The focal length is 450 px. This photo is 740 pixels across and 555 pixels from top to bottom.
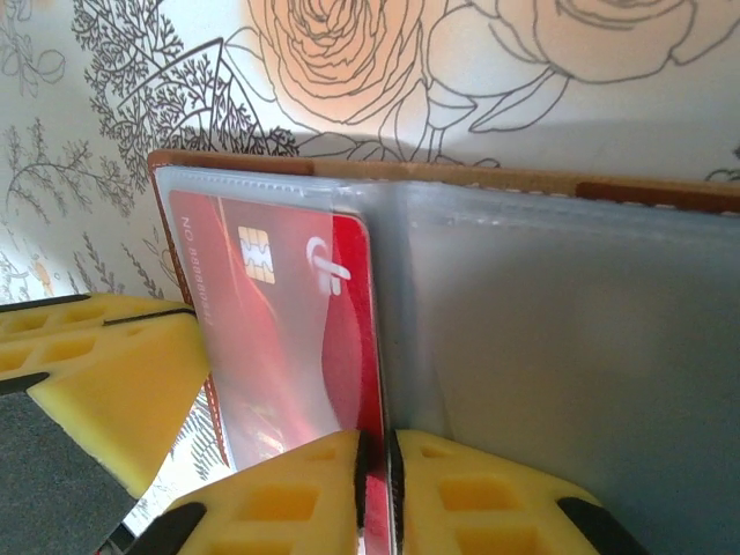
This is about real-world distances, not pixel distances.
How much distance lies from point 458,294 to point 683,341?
0.04m

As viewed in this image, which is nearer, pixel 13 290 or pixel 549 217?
pixel 549 217

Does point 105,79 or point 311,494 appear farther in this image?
point 105,79

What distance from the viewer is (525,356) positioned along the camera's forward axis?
77 millimetres

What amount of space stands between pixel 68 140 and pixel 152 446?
4.06 inches

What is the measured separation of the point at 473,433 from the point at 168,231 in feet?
0.31

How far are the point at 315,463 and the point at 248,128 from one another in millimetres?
65

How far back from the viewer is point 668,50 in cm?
4.8

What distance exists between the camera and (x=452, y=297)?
8.3 centimetres

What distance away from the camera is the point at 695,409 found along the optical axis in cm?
6.3

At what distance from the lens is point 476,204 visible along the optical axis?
74 mm

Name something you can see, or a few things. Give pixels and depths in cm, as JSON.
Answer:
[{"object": "red card", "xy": [290, 335], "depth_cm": 11.4}]

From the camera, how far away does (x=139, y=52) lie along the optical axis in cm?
10.4

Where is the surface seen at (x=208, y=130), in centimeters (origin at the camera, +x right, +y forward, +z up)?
(-3.6, 9.9, 3.2)

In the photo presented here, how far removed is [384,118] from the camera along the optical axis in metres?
0.07

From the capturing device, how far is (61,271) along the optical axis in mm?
194

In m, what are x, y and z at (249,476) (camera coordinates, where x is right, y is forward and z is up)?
(-0.019, 0.069, -0.031)

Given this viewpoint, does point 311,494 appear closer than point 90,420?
Yes
